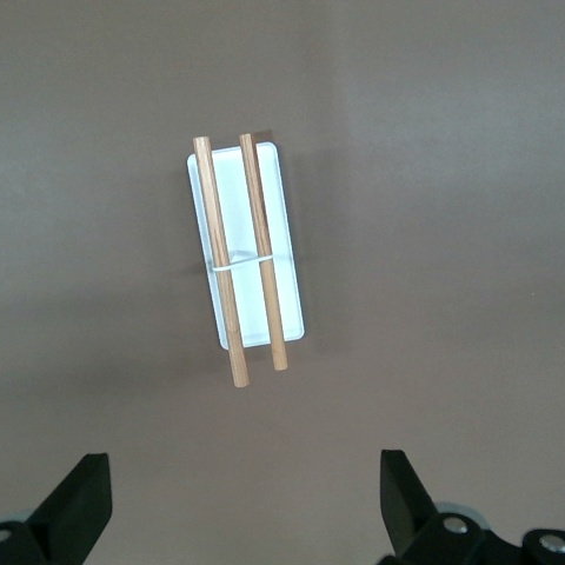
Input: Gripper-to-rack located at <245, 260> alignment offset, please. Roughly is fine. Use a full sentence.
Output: The sideways and vertical offset from the gripper's axis to the rack located at <245, 260> is 22 millimetres to the left and 63 millimetres up.
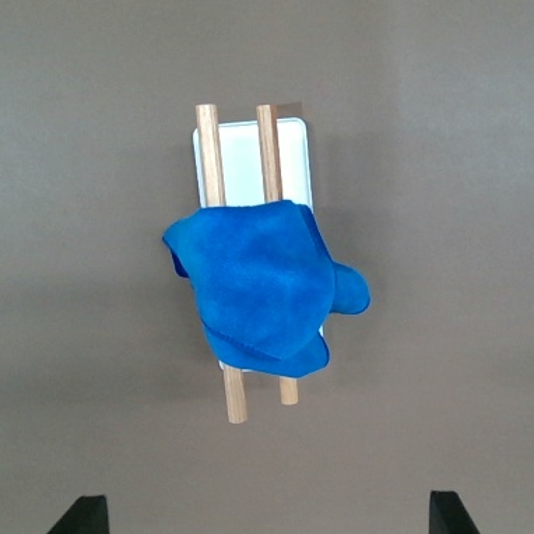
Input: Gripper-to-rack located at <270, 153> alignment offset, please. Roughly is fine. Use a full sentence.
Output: The sideways and vertical offset from the gripper's axis to the rack located at <270, 153> is 17 millimetres to the left and 150 millimetres up.
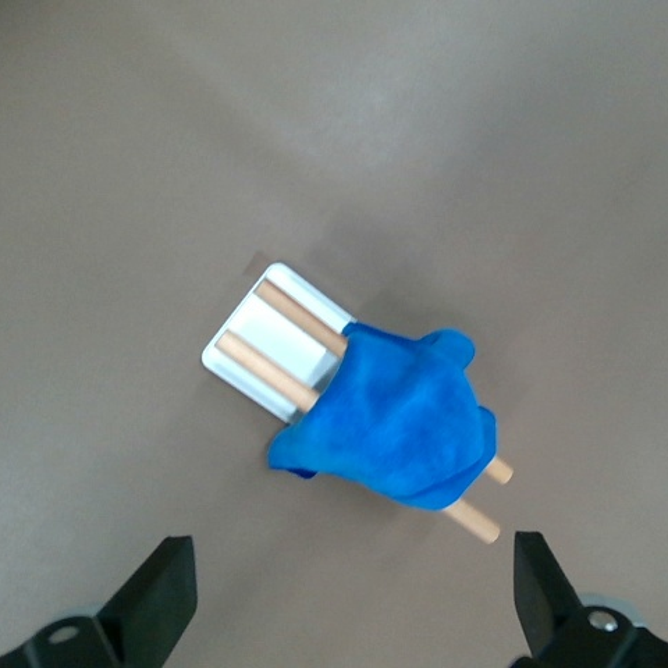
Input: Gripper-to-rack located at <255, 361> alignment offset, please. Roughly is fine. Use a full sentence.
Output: The sideways and vertical offset from the gripper's axis to the rack located at <255, 361> is 72 millimetres to the left and 35 millimetres up.
